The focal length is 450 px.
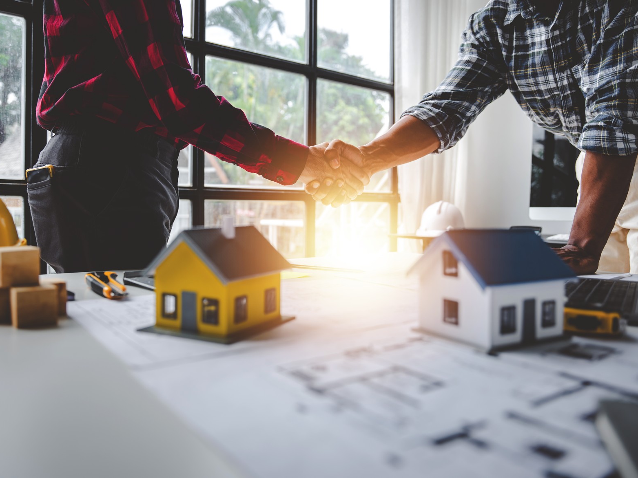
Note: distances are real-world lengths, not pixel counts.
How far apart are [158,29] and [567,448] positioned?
1.01 m

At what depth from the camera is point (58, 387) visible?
1.00ft

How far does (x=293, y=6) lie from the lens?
8.52 ft

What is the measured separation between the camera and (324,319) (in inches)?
19.2

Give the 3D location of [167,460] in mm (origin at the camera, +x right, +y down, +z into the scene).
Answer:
(-75, 110, 222)

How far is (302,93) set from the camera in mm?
2645

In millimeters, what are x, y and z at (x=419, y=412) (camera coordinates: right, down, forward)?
(56, 96, 251)

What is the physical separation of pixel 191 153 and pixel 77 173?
1.23 metres

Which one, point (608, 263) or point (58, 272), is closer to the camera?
point (58, 272)

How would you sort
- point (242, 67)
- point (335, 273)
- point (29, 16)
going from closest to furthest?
point (335, 273) < point (29, 16) < point (242, 67)

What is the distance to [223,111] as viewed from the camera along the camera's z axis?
40.4 inches

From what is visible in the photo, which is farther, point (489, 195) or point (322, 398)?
point (489, 195)

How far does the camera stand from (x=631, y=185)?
1.25 metres

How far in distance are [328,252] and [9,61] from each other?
6.12 ft

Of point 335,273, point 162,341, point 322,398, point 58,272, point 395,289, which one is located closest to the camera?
point 322,398

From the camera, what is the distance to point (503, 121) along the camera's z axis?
2.56m

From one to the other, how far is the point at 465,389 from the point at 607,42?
1.01m

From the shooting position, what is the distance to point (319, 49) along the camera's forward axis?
270cm

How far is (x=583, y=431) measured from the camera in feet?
0.77

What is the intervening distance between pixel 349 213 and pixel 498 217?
0.88 meters

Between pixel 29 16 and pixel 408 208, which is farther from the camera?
pixel 408 208

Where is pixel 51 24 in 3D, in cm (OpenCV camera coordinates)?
(-60, -48, 100)

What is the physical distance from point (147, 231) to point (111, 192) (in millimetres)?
133
